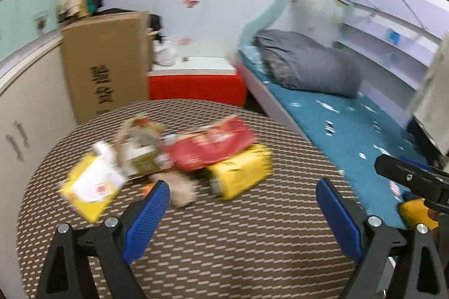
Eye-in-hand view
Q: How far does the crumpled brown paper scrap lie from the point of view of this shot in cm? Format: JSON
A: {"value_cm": 21.4}
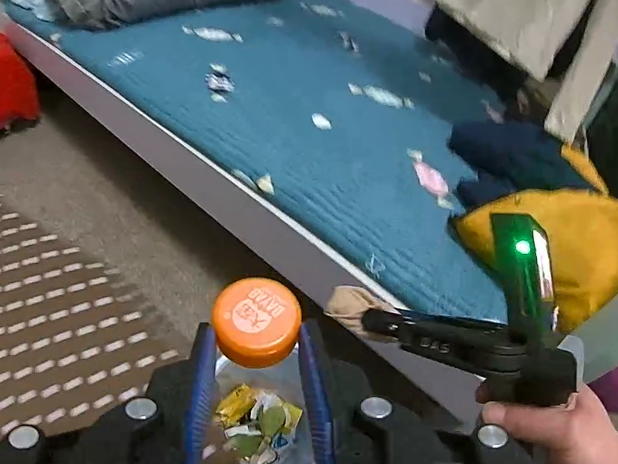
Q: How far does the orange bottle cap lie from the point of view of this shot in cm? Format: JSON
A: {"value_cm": 12.2}
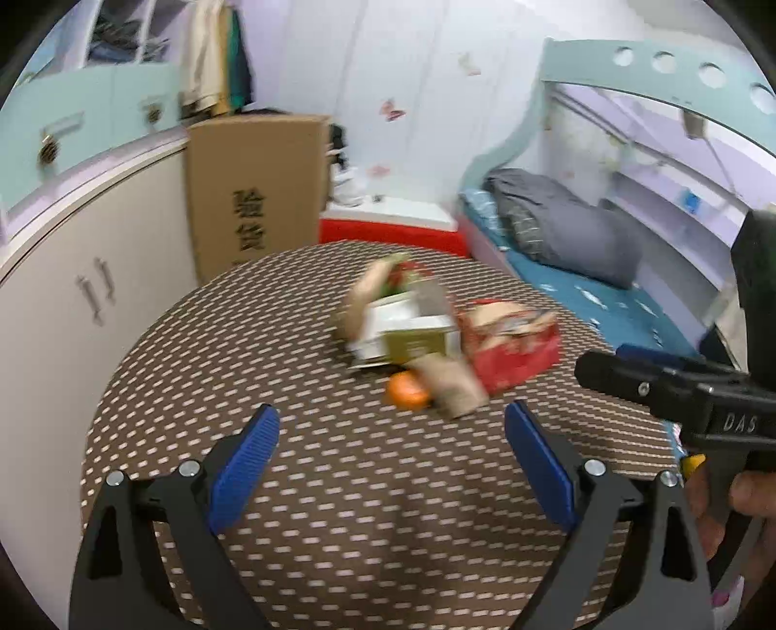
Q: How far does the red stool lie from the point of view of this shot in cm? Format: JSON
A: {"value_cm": 132.4}
